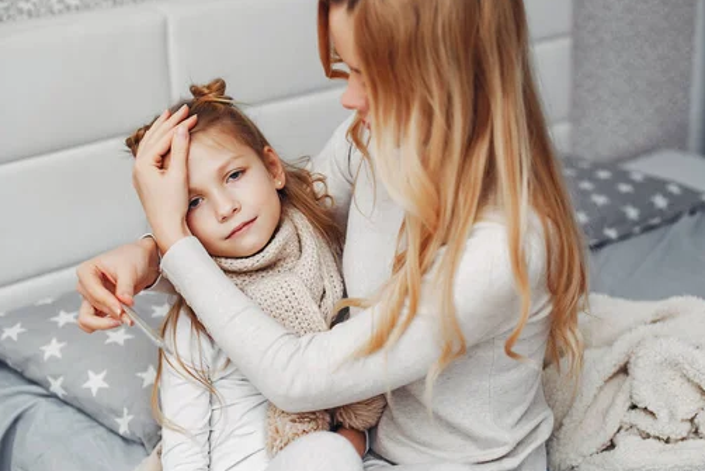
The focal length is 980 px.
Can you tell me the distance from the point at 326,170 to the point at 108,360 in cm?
49

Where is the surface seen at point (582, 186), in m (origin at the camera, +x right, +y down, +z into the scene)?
(0.56, -0.12, 2.38)

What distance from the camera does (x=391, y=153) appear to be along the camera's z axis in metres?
1.12

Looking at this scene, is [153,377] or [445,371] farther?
[153,377]

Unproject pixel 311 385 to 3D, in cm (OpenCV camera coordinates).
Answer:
(-5, 18, 115)

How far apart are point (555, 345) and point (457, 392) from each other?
19cm

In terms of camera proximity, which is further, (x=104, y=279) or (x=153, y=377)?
(x=153, y=377)

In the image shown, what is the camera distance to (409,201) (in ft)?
3.70

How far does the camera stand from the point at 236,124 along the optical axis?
1.32 meters

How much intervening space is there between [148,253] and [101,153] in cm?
62

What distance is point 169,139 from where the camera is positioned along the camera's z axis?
1.23 metres

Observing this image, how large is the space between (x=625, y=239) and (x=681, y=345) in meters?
0.92

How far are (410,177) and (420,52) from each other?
0.14 metres

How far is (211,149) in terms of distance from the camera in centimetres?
126

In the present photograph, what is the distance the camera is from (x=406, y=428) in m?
1.28

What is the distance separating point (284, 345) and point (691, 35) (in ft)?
7.68

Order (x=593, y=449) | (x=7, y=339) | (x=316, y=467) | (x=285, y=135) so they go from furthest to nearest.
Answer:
1. (x=285, y=135)
2. (x=7, y=339)
3. (x=593, y=449)
4. (x=316, y=467)

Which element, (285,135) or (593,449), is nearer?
(593,449)

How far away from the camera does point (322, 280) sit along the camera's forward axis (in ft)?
4.32

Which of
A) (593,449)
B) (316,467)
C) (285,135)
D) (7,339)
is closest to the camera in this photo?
(316,467)

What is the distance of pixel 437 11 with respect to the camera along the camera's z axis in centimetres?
108

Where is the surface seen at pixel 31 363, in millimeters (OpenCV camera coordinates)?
(-529, 211, 1628)

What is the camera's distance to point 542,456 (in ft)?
4.35
